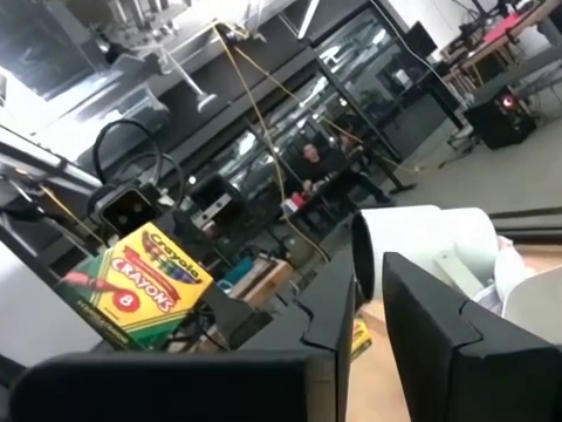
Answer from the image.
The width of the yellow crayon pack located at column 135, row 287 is 72 millimetres.
